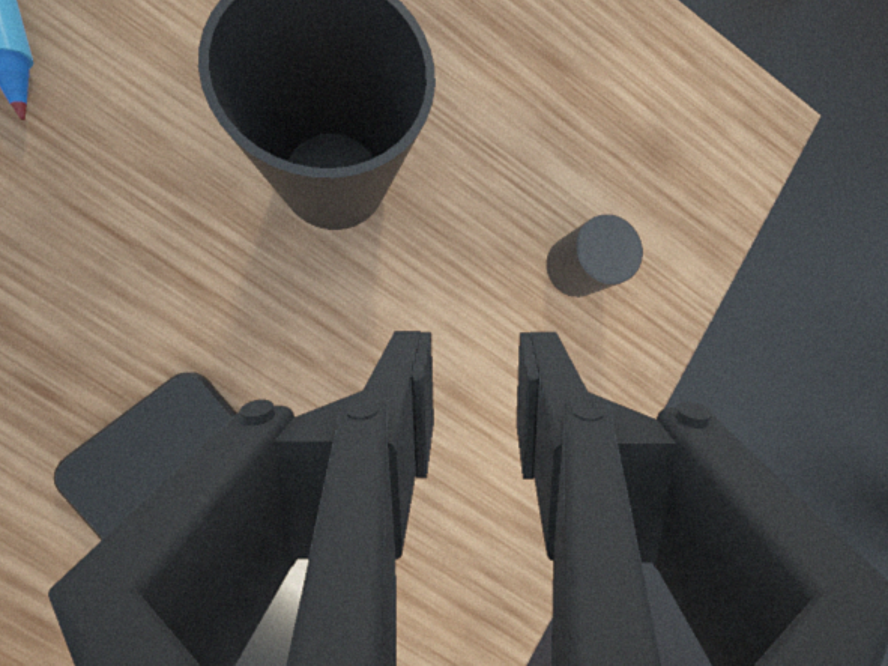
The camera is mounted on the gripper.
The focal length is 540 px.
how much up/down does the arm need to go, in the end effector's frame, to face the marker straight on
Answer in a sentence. In the gripper's frame, the marker sits relative to its pointing line, up or down, at 7.7cm up.
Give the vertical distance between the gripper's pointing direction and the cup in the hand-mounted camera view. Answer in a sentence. The TCP, moving up or down in the tool frame to center on the cup, needs to go 5.7cm up.
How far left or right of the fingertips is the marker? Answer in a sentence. With respect to the gripper tips, the lateral displacement of the marker is 19.8cm left.
